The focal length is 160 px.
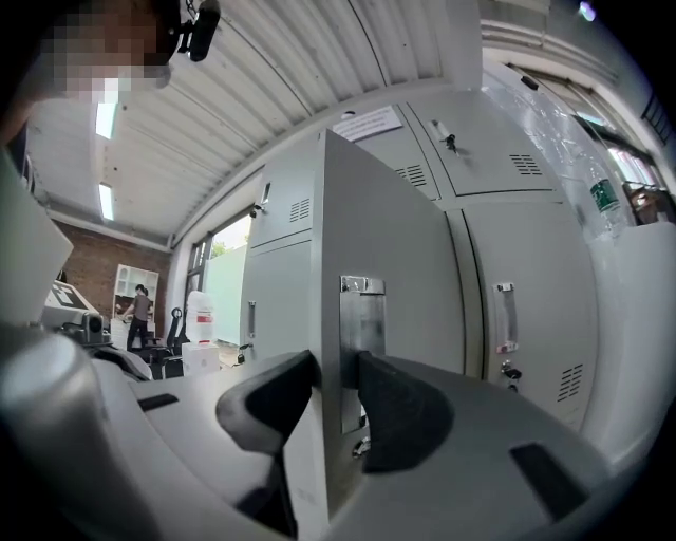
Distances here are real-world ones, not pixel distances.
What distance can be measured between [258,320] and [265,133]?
1.885 m

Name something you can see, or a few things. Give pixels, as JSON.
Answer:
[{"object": "shiny metal handle plate", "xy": [363, 317]}, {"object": "door", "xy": [390, 243]}]

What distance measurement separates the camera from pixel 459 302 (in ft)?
0.721

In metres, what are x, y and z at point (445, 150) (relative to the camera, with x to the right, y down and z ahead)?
(0.247, -0.280, 0.273)

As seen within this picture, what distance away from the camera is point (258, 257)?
0.467 meters

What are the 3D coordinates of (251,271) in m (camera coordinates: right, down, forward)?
(-0.273, -0.002, 0.469)

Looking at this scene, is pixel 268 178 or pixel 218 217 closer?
pixel 268 178

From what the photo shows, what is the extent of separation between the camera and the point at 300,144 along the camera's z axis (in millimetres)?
519

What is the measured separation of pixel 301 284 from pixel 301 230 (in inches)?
5.64

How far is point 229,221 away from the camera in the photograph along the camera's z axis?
7.213 feet

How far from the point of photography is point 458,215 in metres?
0.244

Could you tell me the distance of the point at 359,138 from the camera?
38.6 centimetres

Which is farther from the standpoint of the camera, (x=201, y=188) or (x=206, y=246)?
(x=206, y=246)

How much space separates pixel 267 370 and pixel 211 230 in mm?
3420

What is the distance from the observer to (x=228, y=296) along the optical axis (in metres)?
1.844

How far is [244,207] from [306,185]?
6.869 feet

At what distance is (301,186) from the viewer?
1.468 ft

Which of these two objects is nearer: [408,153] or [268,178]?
[408,153]
